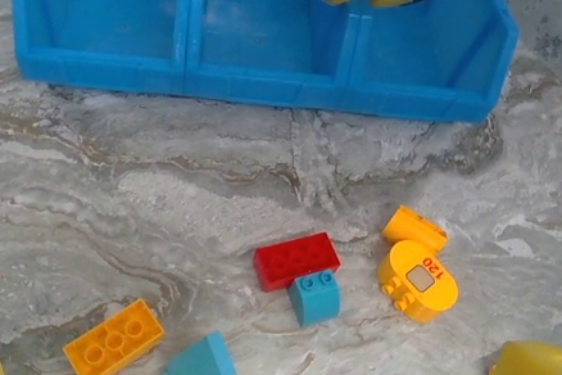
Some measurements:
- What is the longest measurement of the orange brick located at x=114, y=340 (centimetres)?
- ~6.6 centimetres.
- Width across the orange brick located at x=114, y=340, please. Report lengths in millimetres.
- ~35 millimetres.
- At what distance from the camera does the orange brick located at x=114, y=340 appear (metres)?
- ~0.356 metres.
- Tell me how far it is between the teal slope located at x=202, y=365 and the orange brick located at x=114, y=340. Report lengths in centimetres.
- ~6.7 centimetres.
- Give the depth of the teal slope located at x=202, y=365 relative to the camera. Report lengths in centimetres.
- ~33.6 centimetres.
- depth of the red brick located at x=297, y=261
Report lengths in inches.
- ~16.0 inches.
